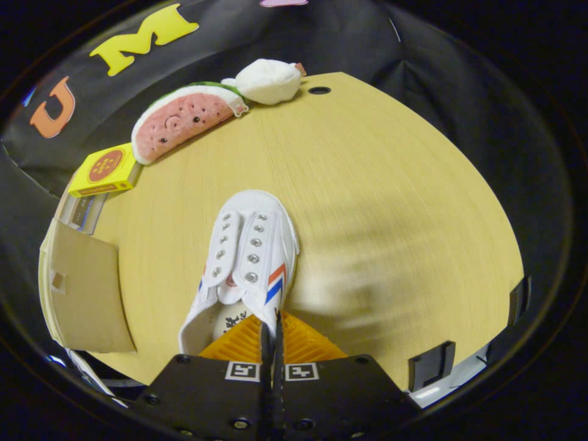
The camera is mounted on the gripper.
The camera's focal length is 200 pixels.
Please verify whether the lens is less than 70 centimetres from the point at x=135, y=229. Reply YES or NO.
YES.
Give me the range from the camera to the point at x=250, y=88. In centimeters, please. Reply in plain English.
From the viewpoint of this photo, the point at x=250, y=88 is 31.3 centimetres away.
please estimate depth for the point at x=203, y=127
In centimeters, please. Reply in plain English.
The point at x=203, y=127 lies at roughly 35.9 centimetres from the camera.
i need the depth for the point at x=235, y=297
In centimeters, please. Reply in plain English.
The point at x=235, y=297 sits 13.1 centimetres from the camera.
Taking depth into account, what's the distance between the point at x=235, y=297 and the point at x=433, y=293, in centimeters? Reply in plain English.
The segment joining the point at x=235, y=297 and the point at x=433, y=293 has a length of 18.5 centimetres.
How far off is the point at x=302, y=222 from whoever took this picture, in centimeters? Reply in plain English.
The camera sees the point at x=302, y=222 at a depth of 22.1 centimetres.
